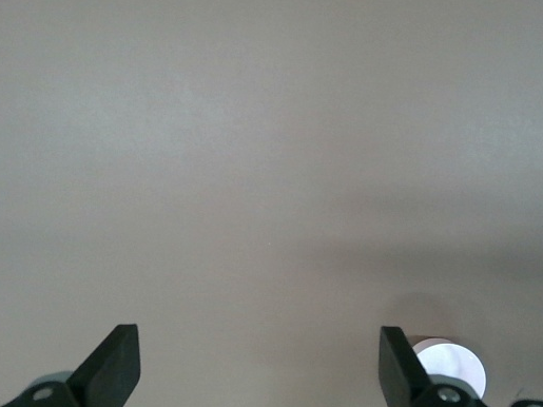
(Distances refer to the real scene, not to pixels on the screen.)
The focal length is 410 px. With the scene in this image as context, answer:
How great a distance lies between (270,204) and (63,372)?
1.369 feet

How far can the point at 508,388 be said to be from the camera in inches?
24.57

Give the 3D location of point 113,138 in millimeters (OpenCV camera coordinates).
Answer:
(-234, -96, 611)

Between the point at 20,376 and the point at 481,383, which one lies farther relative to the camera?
the point at 20,376

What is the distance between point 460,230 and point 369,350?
0.753 feet

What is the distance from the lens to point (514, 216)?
23.46 inches

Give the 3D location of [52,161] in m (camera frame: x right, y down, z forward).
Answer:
(-0.328, -0.063, 0.619)

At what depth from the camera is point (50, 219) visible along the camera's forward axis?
62.9 centimetres

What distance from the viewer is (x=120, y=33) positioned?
59.4 centimetres

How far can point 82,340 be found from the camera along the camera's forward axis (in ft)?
2.121

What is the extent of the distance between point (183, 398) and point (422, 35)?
65.7 cm

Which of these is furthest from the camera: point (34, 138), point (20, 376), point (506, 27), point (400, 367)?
point (20, 376)

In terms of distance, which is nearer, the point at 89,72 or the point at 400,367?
the point at 400,367

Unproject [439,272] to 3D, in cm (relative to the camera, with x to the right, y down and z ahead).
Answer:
(25.4, 10.4, 61.0)

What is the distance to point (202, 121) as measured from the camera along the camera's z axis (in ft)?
1.976

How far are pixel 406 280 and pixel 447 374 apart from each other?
0.152 m

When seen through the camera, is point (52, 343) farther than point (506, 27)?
Yes

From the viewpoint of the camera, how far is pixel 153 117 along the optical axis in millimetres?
605

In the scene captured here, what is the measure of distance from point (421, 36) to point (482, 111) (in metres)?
0.141

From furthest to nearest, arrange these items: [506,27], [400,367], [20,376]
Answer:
[20,376] > [506,27] > [400,367]

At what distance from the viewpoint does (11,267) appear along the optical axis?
2.099ft

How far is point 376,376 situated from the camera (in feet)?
2.073

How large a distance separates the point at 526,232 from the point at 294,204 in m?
0.351
